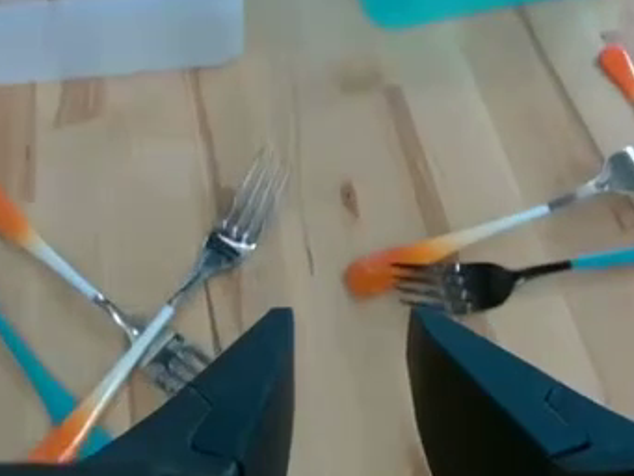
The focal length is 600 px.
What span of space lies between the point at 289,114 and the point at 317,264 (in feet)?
0.32

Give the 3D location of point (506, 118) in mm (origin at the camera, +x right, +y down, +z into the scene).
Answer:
(110, -70, 352)

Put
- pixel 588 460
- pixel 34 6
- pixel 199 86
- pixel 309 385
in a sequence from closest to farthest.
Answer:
1. pixel 588 460
2. pixel 309 385
3. pixel 34 6
4. pixel 199 86

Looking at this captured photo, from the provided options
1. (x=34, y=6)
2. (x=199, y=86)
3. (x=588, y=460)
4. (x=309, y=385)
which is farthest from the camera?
(x=199, y=86)

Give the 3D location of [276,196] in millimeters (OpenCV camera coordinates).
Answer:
(-23, -23, 334)

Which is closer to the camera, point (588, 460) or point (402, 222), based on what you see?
point (588, 460)

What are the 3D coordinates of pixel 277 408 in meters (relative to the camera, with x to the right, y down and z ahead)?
(-0.005, 0.021, 0.077)

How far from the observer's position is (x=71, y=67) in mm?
363

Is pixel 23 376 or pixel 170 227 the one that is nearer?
pixel 23 376

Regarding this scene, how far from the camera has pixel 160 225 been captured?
1.077ft

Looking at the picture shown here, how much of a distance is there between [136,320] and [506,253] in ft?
0.63

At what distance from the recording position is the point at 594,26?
0.38 metres

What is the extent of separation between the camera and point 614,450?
6.1 cm

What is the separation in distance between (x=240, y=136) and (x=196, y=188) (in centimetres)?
4.2

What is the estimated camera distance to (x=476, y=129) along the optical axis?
0.35 metres

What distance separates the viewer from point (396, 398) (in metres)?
0.28

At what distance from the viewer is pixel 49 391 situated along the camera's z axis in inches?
11.35

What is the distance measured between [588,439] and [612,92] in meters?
0.35

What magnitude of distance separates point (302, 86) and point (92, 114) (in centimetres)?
12.8

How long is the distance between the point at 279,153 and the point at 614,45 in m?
0.22

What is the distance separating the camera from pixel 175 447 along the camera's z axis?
60 mm

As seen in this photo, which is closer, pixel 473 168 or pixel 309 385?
pixel 309 385

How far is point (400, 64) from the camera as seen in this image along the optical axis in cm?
37.3
